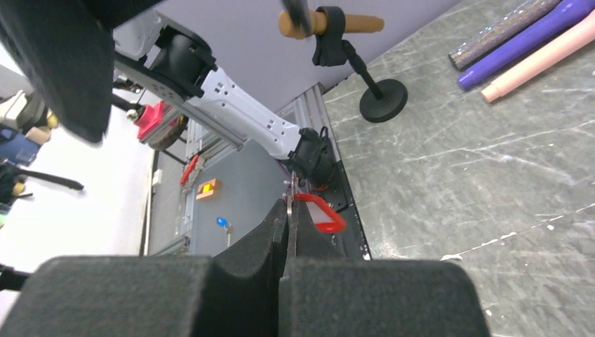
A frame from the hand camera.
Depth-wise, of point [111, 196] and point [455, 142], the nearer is point [455, 142].
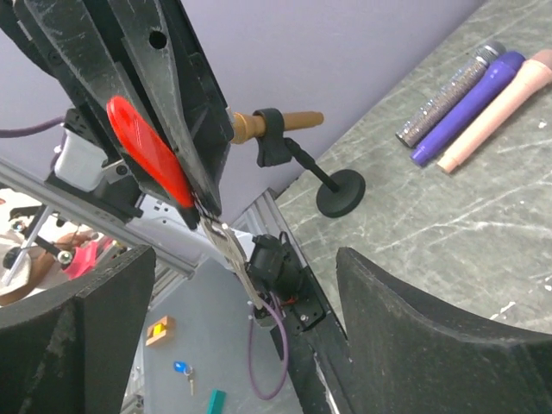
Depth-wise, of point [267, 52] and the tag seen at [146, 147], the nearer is the tag seen at [146, 147].
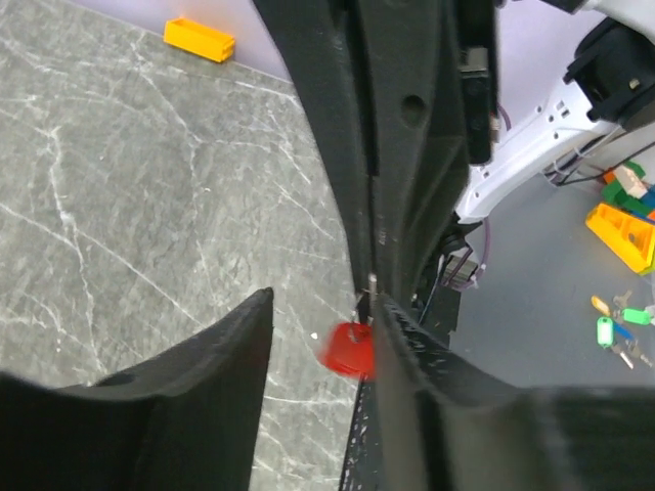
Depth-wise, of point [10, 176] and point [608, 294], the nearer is point [10, 176].
